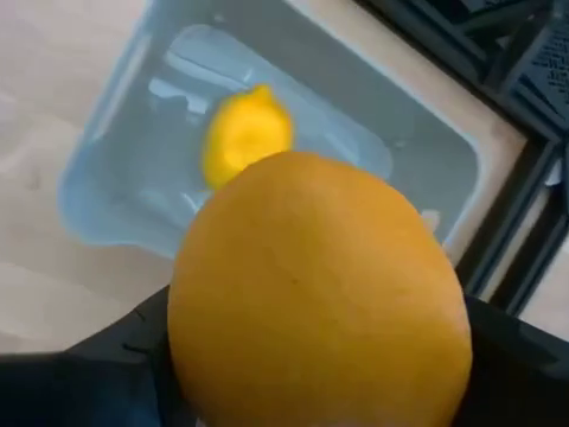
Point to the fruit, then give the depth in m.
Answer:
(186,332), 0.065 m

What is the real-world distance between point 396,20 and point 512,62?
3.63 inches

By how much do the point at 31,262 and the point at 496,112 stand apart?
348 mm

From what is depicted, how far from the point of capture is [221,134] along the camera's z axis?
0.656 feet

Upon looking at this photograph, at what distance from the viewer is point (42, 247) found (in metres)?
0.23

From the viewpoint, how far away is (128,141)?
23.2cm

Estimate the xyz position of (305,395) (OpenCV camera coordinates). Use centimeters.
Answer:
(0.3, 2.9, 6.0)

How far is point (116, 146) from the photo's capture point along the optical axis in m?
0.23

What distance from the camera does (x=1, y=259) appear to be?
229 millimetres

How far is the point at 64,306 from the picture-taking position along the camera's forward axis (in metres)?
0.24

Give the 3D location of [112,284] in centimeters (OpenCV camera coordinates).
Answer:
(-11.2, 4.6, 25.0)

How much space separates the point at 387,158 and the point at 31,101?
228 millimetres

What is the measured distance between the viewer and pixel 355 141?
10.73 inches

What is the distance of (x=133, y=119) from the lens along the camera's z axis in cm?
23.0

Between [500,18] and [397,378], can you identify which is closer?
[397,378]

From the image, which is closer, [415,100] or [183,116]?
[415,100]

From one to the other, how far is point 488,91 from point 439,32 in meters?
0.06

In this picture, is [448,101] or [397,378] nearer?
[397,378]

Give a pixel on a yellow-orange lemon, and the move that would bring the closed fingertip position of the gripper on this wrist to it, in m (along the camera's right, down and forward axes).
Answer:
[245,133], offset (-0.030, -0.060, 0.091)
